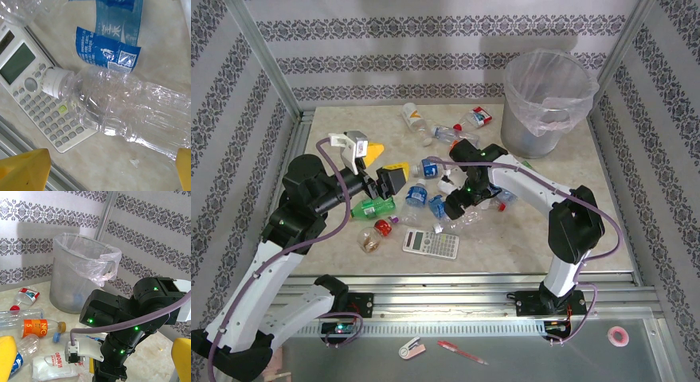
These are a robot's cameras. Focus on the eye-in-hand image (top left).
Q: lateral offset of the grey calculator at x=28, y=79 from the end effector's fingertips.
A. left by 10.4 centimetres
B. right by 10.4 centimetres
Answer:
A.
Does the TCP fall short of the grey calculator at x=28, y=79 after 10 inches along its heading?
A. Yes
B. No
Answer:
B.
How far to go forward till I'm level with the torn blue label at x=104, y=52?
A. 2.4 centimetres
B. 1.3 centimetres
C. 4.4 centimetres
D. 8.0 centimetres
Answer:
C.
